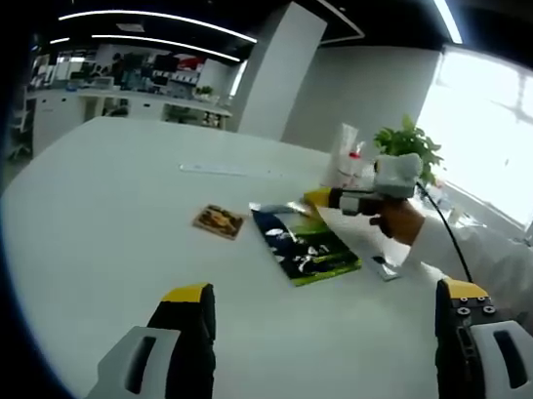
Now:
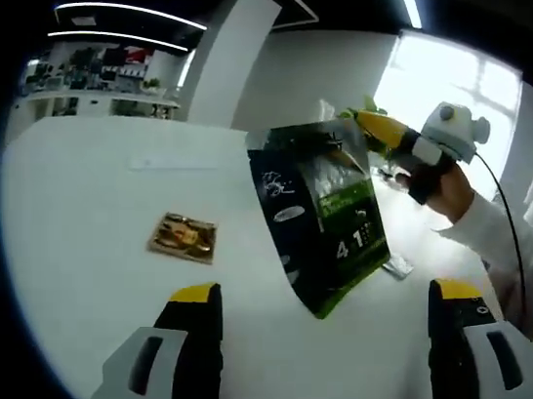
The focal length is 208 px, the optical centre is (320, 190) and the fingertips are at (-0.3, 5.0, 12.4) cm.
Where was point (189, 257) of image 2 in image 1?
[221, 233]
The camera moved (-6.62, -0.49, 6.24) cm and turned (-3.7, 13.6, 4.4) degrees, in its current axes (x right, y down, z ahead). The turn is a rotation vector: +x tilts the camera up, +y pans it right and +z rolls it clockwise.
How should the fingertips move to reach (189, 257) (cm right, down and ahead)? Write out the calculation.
Same point in image 1: (221, 233)
Lens distortion: too large to triangulate
Depth by eye ≈ 14.6 cm
Right of the camera ≈ -11.2 cm
Down from the camera ≈ 5.7 cm
Offset = (right, down, depth) - fingertips = (-11.2, 5.7, 14.6) - (-0.3, 5.0, 12.4) = (-10.9, 0.7, 2.2) cm
If I closed now, would that point be between the fingertips? no
